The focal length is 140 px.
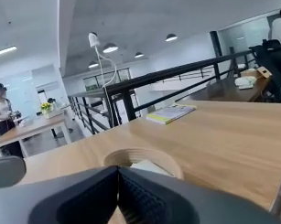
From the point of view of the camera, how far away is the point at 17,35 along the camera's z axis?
262.0 centimetres

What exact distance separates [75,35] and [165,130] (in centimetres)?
537.2

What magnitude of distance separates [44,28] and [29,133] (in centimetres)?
341.2

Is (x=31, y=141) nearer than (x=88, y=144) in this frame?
No

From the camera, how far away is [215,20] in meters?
4.07

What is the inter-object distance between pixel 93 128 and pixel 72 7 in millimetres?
1772

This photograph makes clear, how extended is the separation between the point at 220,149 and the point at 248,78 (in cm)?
98.7

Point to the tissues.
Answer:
(145, 167)

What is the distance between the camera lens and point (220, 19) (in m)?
3.97

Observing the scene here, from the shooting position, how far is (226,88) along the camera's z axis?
1.14 m

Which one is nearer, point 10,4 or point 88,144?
point 88,144

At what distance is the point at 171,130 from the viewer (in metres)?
0.64

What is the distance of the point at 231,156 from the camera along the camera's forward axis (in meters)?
0.36

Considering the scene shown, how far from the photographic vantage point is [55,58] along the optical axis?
432.0 cm

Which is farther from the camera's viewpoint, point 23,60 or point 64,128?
point 23,60

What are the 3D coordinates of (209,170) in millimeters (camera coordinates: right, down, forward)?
(183, 153, 339)

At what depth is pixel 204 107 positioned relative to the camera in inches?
31.88

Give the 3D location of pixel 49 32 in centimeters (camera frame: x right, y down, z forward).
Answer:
(-268.8, -237.8, 318.2)
